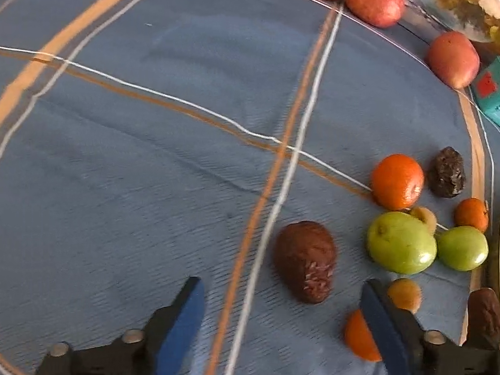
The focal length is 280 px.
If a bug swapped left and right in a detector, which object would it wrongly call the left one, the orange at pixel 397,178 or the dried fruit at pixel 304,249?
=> the orange
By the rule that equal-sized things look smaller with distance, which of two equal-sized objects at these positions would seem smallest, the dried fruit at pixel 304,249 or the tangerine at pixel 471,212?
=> the tangerine
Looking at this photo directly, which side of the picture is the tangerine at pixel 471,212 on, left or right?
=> right
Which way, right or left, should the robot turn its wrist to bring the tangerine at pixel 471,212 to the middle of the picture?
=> right
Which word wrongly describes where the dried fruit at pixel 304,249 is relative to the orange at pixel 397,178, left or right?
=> right
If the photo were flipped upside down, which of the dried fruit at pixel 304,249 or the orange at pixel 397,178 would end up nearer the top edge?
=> the dried fruit
